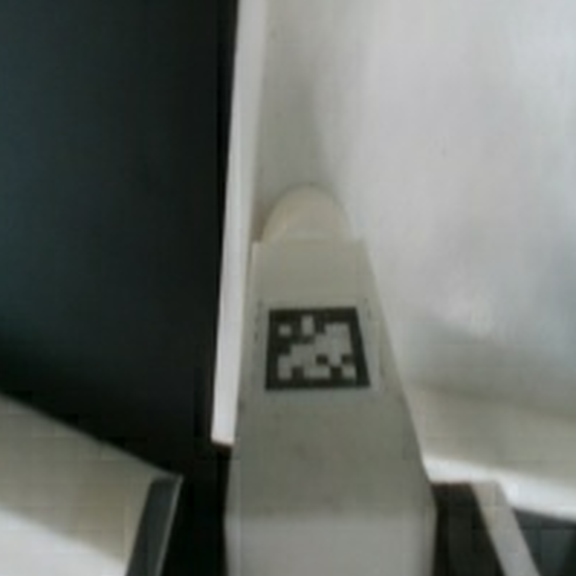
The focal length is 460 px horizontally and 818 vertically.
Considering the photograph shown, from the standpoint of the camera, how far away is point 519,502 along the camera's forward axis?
0.155 metres

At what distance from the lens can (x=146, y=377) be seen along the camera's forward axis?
0.168 metres

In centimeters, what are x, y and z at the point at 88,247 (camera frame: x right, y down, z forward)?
(-6.8, -0.8, 15.7)

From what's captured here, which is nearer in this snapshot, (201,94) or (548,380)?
(201,94)

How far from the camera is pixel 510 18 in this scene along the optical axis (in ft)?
0.458

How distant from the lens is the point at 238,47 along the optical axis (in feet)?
0.453

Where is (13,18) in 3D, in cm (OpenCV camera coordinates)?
(-8.4, -4.6, 14.0)

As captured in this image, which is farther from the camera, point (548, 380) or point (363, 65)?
point (548, 380)

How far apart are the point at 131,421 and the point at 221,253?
52mm

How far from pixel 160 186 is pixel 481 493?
111 millimetres

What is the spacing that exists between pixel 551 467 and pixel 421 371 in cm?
4.7

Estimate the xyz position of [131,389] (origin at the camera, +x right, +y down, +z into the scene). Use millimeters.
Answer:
(-57, 21, 169)

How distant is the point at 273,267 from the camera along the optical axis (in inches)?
4.06

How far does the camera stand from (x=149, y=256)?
0.516 feet

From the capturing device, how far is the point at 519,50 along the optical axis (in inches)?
5.57

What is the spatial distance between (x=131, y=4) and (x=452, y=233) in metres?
0.112

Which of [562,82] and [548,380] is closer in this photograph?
[562,82]

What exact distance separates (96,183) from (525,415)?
158 millimetres

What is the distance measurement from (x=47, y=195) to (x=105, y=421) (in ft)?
0.165

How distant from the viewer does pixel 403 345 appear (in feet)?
0.537

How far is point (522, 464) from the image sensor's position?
0.158 m
